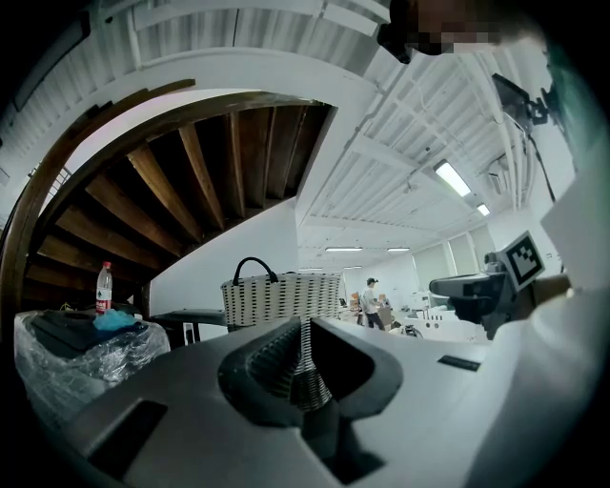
1. Between the spot at pixel 205,301 and the spot at pixel 332,204, how much farther out is the latter? (Unit: m) Just the number.
1.14
2. The spot at pixel 176,271 is how far from the camera? (Unit: m) Just the number.
1.28
3. How far does the spot at pixel 205,301 sit from the spot at pixel 173,255? (Unit: m) Just the number.
0.61
4. Give me the depth of the spot at pixel 365,266. (Unit: m) Just the number.
5.37
5. How much distance separates the camera from the spot at pixel 376,132? (Unit: m) Just the number.
1.17
6. Give me the depth of the spot at pixel 173,255. (Unit: m) Just the number.
1.25
